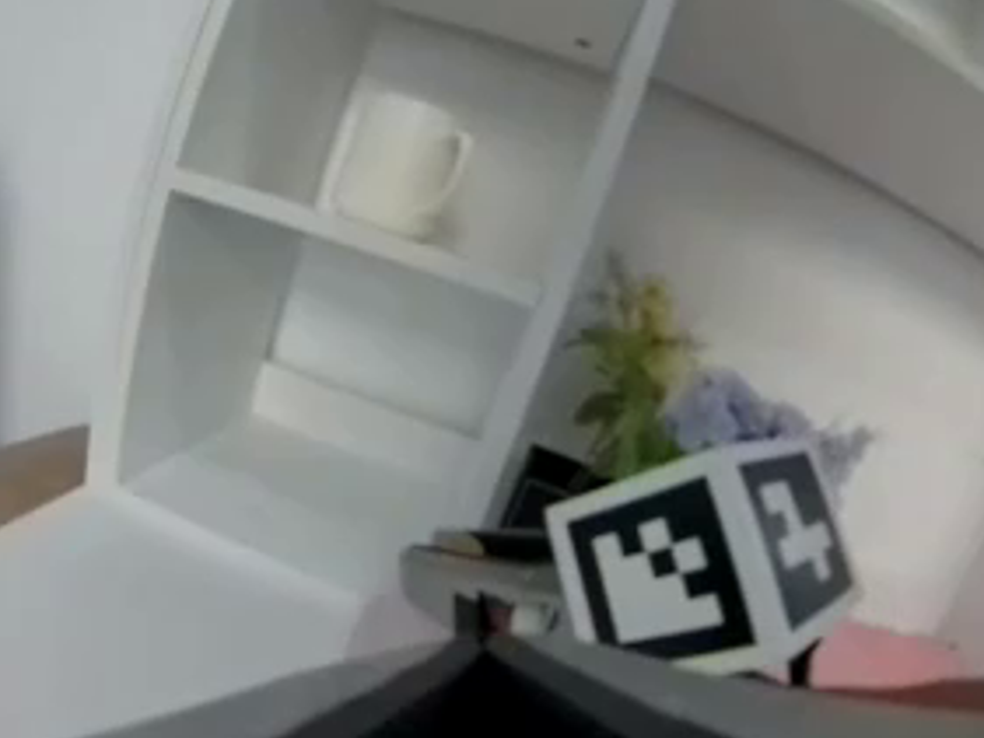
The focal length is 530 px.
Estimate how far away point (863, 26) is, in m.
0.26
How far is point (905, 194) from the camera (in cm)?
45.6
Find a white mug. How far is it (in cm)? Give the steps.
Location: (404, 162)
Edge pixels: (348, 146), (457, 183)
Size in the image = sqrt((457 - 348)**2 + (183 - 146)**2) = 115 px
Actual size ~ 8.1 cm
Distance from the camera = focal length * actual size / size in the image = 530 * 8.1 / 115 = 37.3 cm
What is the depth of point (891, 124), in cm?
35.0
